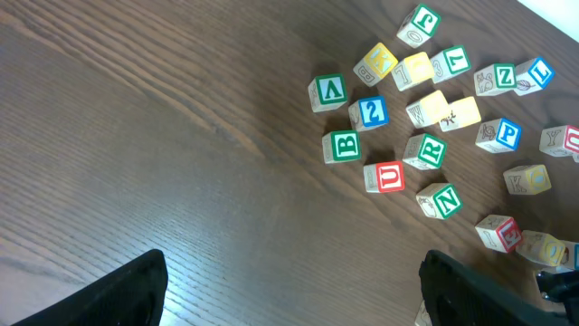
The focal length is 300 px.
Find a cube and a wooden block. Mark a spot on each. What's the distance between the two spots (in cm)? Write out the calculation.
Cube: pixel (536, 72), depth ≈ 35.1 cm
Wooden block: pixel (498, 227), depth ≈ 32.5 cm
Offset in the image plane ≈ 19.2 cm
Depth offset = 35.1 − 32.5 = 2.6 cm
Total distance = √(offset in the image plane² + depth offset²) = √(19.2² + 2.6²) = 19.4 cm
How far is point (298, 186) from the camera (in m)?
0.316
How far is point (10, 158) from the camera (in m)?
0.267
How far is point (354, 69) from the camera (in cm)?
33.5
